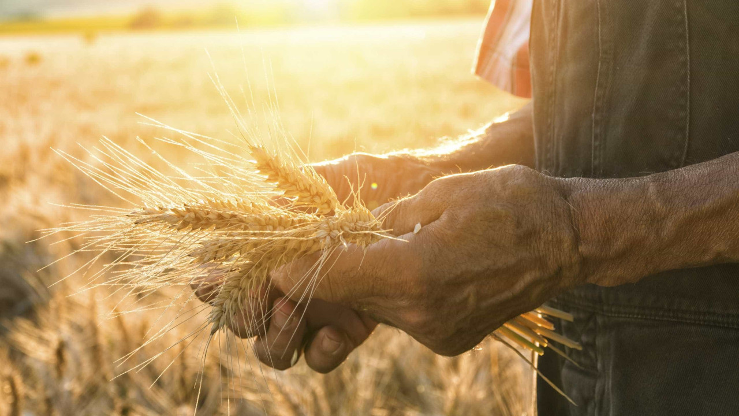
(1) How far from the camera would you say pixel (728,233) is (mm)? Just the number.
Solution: 408
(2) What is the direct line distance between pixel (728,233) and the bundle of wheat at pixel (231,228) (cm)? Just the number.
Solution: 26.0
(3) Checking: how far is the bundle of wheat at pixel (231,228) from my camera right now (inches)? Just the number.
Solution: 17.5
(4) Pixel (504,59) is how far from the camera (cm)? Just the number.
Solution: 58.4
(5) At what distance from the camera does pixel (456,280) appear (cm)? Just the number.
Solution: 42.7
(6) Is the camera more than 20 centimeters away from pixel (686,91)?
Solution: yes
